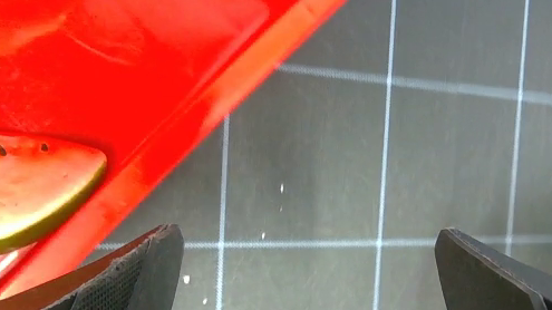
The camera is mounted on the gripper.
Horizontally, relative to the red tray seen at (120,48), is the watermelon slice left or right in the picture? left
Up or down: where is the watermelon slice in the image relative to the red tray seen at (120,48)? down
